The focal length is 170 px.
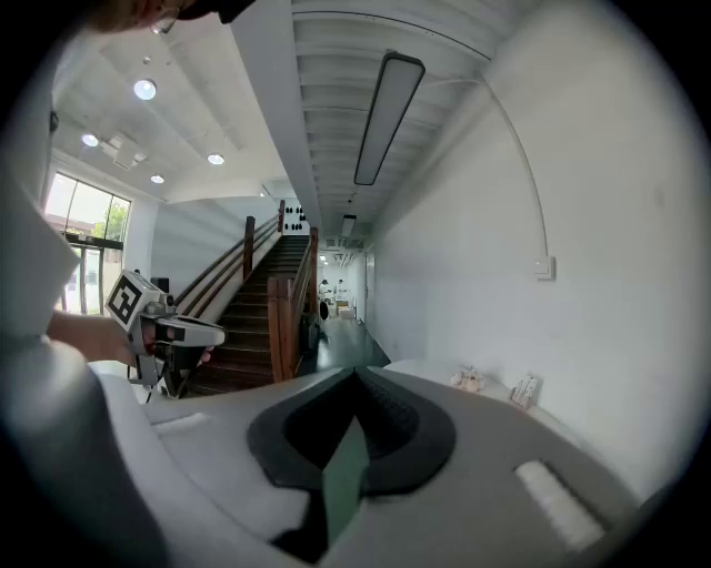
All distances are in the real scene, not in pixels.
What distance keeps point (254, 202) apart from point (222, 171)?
313.0cm

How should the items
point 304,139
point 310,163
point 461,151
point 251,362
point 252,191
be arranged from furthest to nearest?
point 252,191, point 251,362, point 310,163, point 304,139, point 461,151

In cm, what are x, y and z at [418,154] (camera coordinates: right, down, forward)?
(68.4, -139.0, 146.2)

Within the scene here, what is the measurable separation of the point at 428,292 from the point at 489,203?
901 millimetres

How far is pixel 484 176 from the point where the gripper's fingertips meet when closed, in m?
1.23

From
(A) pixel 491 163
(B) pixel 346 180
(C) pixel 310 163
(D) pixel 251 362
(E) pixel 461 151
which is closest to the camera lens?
(A) pixel 491 163

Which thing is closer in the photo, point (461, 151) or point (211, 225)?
point (461, 151)

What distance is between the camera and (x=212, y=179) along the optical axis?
14.242ft

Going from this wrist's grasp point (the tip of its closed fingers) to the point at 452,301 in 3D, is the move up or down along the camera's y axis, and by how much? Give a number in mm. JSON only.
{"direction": "down", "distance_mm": 67}

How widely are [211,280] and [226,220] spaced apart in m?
1.14

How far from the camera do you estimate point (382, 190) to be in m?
2.29

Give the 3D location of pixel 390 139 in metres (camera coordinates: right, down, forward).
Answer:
(0.248, -0.993, 0.918)

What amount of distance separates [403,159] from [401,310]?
1.80 m

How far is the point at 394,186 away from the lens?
2.17 meters

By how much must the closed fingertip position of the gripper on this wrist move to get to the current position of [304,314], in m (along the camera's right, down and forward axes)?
(-0.828, 0.452, 2.672)

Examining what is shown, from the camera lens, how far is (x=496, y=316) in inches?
29.25

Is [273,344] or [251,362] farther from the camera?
[251,362]

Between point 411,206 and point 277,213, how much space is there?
4.89 m

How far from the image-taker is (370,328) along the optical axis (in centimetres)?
395.8

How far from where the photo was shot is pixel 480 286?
2.845ft

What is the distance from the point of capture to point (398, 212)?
2.19 meters

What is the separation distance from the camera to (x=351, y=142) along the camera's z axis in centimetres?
136.2

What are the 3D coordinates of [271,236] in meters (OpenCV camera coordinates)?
(-2.461, -1.443, 4.636)

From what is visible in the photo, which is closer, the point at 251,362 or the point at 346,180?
the point at 251,362

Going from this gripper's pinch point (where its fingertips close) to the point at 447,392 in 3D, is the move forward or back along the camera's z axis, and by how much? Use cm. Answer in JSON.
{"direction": "back", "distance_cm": 4.1}

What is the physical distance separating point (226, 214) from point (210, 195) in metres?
3.95

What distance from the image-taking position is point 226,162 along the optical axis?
4237 millimetres
